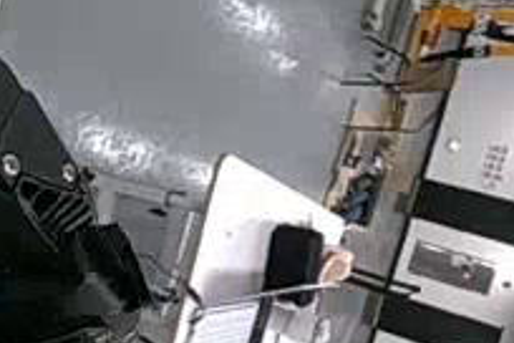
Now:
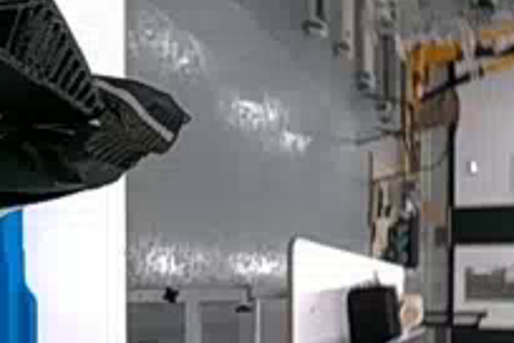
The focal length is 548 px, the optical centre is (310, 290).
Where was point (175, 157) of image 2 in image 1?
[138, 33]
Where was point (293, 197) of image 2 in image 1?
[260, 118]
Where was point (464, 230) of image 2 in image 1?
[426, 204]
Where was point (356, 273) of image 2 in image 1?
[289, 210]
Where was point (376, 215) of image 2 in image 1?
[342, 163]
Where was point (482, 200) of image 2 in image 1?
[452, 180]
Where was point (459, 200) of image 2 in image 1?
[431, 173]
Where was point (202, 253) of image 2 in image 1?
[145, 145]
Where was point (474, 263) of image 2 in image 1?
[426, 238]
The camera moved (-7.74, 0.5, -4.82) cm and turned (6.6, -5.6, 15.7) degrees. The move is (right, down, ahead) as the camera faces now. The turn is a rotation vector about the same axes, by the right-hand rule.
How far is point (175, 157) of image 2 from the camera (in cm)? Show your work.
Same point in image 1: (138, 33)
Lens distortion: small
With the camera's turn undone = (138, 33) rotated by (-6.6, 5.6, -15.7) degrees = (150, 156)
Disparity in x = 150 - 175 = -25 px
Pixels from centre = 150 - 310 = -160 px
Depth = (focal length · move right - pixels from centre · move ahead) / disparity = (548 · (-7.74) - (-160) · (-4.82)) / (-25) = (-4241.52 - 771.2) / (-25) = -5012.72 / (-25) = 200.5 cm
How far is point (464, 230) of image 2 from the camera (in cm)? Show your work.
Same point in image 1: (426, 204)
Lens distortion: small
With the camera's turn undone = (426, 204) rotated by (-6.6, 5.6, -15.7) degrees = (461, 230)
Disparity in x = 461 - 464 = -3 px, too small to triangulate
Depth by eye ≈ 891.5 cm
